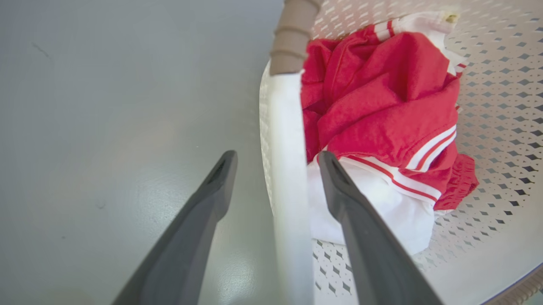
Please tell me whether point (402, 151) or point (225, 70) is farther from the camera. point (225, 70)
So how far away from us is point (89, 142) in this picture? 16.4 cm
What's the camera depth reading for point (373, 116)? 14.3 cm
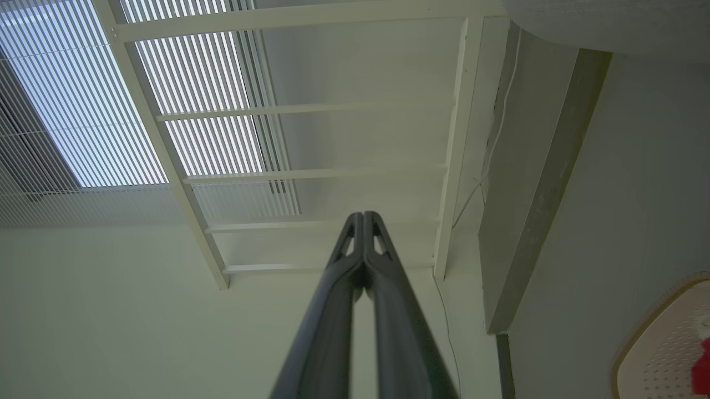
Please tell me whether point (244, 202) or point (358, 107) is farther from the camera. point (244, 202)
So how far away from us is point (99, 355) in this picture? 101.3 cm
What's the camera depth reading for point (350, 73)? 84.9 cm
